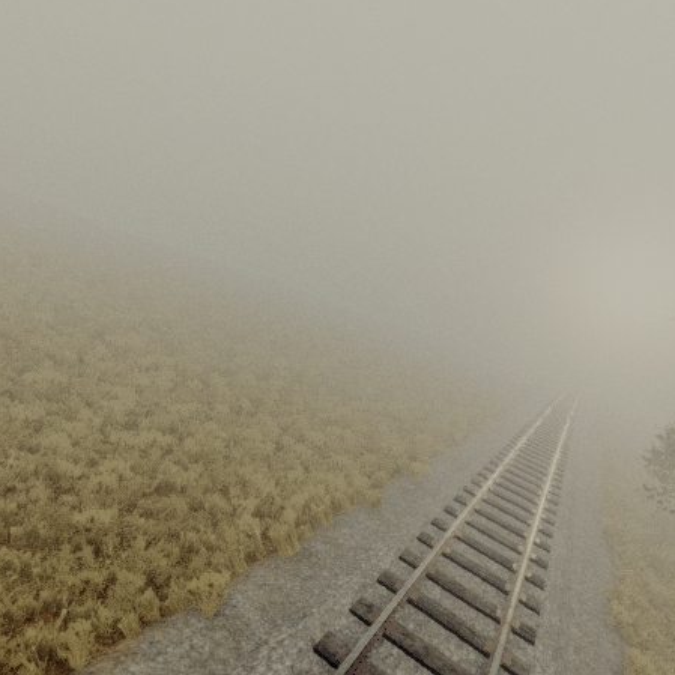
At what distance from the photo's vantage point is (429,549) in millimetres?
9947

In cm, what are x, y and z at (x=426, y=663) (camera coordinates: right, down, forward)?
(120, 441, 674)

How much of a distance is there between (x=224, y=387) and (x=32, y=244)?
71.2ft

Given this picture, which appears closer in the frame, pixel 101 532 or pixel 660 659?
pixel 101 532

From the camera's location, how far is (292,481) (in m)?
11.5

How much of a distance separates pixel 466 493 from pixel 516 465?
5.78 m

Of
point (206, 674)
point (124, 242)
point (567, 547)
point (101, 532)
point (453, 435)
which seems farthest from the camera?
point (124, 242)

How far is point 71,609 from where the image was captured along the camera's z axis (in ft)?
19.9

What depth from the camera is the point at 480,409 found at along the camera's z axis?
101 ft

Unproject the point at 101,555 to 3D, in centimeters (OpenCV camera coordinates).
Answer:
(-354, 326, 733)

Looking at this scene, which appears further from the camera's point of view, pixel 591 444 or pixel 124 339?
pixel 591 444

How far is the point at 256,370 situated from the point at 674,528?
1731 cm

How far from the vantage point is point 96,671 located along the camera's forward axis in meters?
5.26

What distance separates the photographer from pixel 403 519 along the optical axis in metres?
11.1

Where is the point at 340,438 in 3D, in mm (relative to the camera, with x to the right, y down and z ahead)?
(88, 2996, 14530)

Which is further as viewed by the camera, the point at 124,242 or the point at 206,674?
the point at 124,242

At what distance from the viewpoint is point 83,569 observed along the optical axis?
22.7ft

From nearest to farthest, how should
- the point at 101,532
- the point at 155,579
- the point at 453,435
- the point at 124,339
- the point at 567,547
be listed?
the point at 155,579 < the point at 101,532 < the point at 567,547 < the point at 124,339 < the point at 453,435

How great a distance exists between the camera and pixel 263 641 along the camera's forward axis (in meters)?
6.34

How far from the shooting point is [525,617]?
887 centimetres
